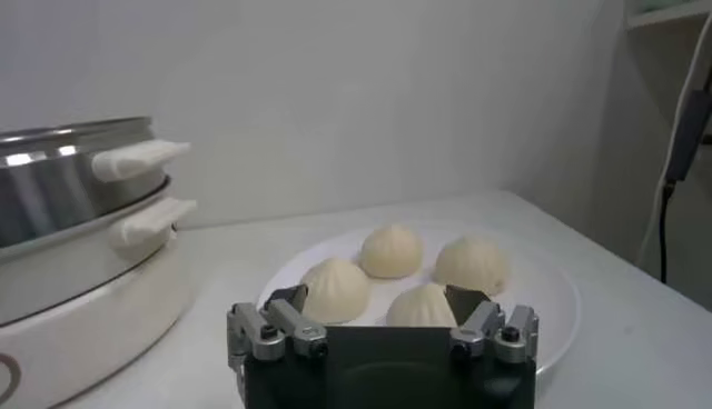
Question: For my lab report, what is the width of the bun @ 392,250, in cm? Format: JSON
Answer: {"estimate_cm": 7}

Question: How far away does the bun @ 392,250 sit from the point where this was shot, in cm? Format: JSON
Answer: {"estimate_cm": 43}

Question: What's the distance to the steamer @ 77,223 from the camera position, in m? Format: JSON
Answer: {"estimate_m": 0.30}

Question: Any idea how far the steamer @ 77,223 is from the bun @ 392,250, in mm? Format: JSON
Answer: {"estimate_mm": 304}

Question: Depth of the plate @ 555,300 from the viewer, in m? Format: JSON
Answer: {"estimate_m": 0.36}

